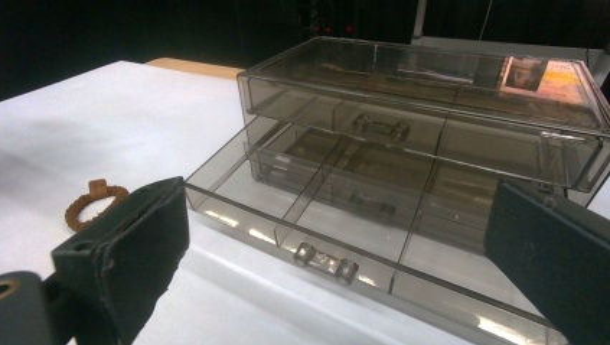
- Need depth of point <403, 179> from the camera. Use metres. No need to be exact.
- The z-distance from the camera to point <403, 179> is 0.22 m.
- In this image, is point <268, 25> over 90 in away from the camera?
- no
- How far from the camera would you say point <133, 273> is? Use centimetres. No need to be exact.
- The z-distance from the camera to point <133, 273> is 6 cm.
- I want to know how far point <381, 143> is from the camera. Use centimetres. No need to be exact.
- From the lens, point <381, 143> is about 21 cm away.
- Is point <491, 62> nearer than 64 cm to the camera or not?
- yes
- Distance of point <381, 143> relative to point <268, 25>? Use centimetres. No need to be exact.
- distance from point <268, 25> to point <381, 143> is roughly 148 cm
